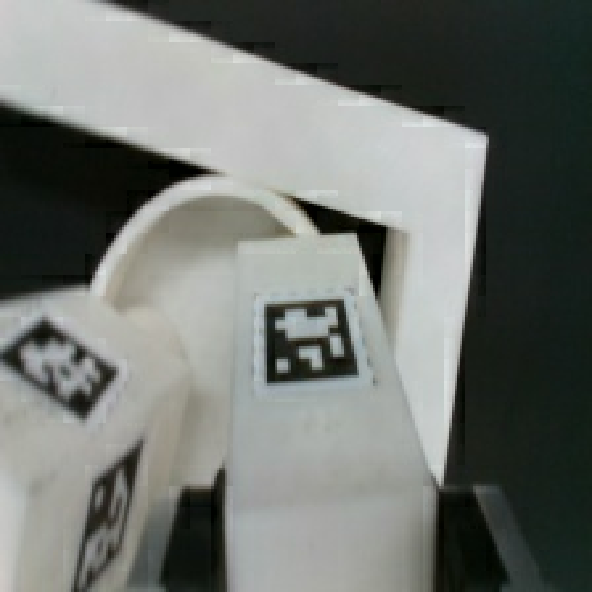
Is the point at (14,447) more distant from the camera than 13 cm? No
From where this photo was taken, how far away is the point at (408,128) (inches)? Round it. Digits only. 5
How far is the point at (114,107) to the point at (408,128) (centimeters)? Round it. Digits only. 9
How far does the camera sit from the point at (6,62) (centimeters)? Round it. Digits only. 12
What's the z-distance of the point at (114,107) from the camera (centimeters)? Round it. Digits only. 12
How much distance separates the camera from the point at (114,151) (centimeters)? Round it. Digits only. 15
